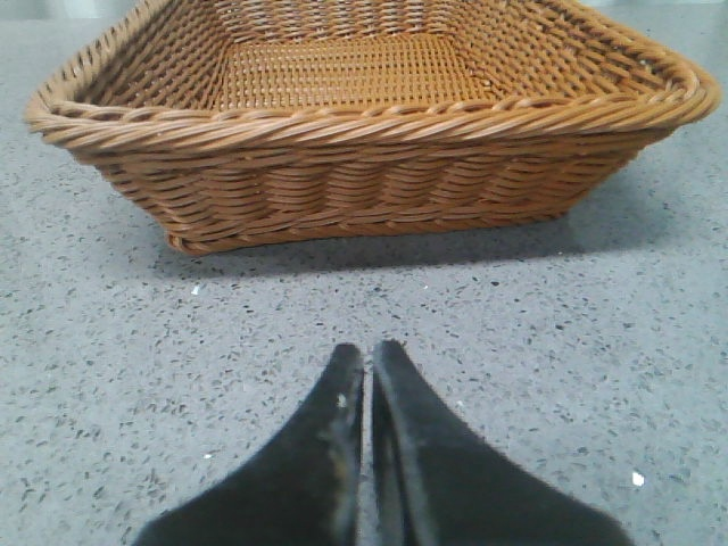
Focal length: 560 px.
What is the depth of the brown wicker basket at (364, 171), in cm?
18.4
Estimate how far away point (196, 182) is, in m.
0.199
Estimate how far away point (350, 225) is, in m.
0.234
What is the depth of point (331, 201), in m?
0.221
